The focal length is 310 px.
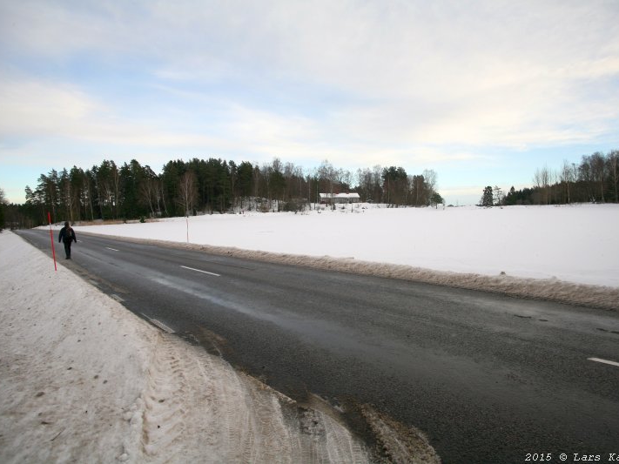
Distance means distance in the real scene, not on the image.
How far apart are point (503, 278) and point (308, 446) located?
796 cm

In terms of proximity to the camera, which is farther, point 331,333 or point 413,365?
point 331,333

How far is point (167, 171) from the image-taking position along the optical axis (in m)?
80.0

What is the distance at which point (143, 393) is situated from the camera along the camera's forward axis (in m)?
3.54

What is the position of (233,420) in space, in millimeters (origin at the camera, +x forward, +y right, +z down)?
(3100, -730, 1843)

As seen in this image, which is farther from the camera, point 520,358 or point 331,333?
point 331,333

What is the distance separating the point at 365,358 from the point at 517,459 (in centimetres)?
213

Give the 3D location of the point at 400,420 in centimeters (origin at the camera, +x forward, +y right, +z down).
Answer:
(299, 88, 183)

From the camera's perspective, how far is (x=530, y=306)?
20.9 ft

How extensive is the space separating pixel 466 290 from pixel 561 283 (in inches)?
92.1

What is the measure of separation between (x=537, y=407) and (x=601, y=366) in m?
1.53

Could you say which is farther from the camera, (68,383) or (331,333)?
(331,333)

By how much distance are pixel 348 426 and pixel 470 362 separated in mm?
2109

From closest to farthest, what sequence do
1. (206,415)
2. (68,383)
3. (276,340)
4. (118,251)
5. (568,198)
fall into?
(206,415) → (68,383) → (276,340) → (118,251) → (568,198)

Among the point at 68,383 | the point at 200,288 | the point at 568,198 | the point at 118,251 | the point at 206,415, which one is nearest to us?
the point at 206,415

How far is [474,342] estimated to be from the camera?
4.71 m

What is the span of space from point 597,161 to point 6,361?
101 meters

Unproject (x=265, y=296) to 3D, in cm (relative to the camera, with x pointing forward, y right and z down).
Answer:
(811, -110, 166)

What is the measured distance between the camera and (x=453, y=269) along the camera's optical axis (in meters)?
10.8

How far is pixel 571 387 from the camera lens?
337 cm

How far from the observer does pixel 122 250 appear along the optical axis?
70.5 feet

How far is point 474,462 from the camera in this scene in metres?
2.43

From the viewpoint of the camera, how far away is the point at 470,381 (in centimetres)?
363
